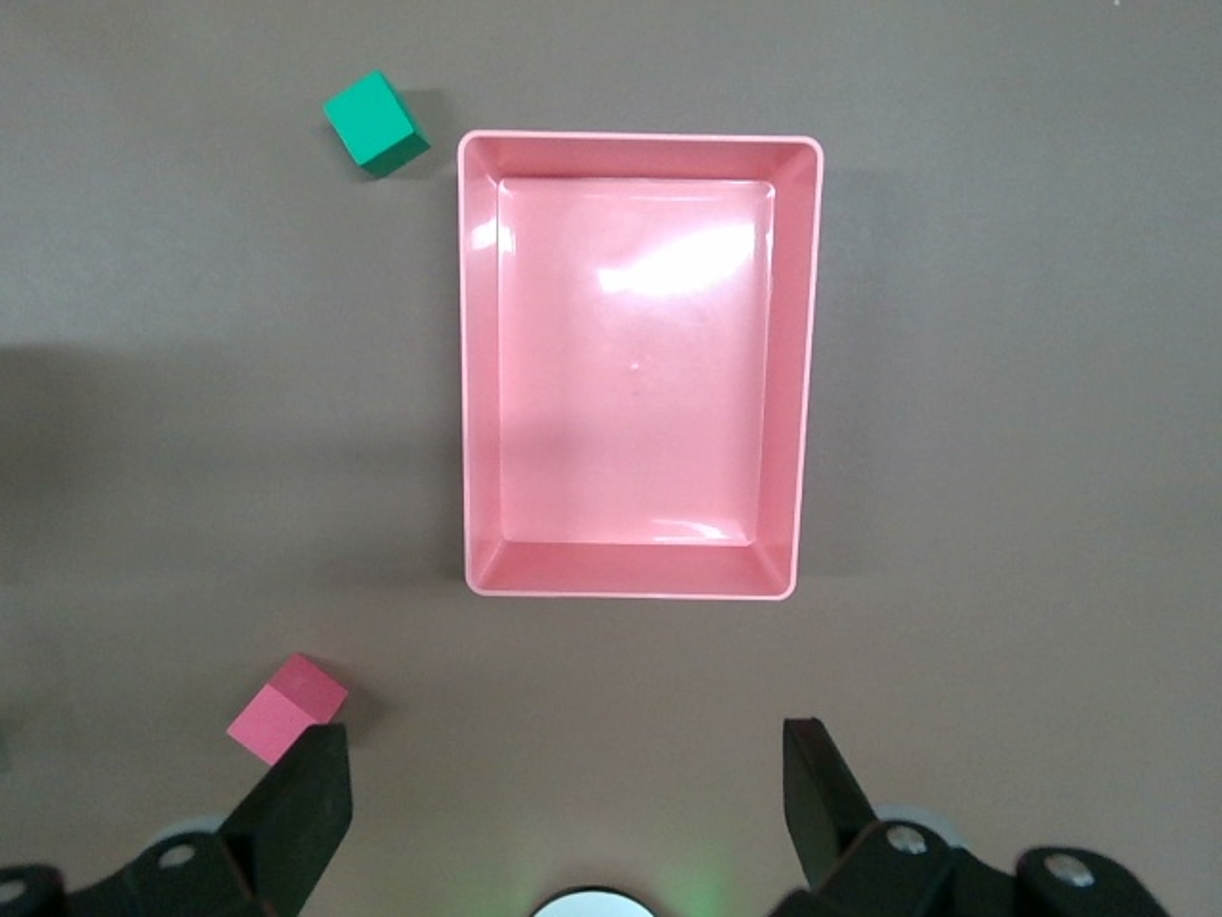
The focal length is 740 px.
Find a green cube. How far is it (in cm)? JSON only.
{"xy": [371, 119], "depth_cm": 52.5}
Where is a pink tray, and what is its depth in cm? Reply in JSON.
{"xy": [638, 266], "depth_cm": 59.0}
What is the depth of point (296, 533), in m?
0.64
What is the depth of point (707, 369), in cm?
60.6
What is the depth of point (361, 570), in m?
0.65
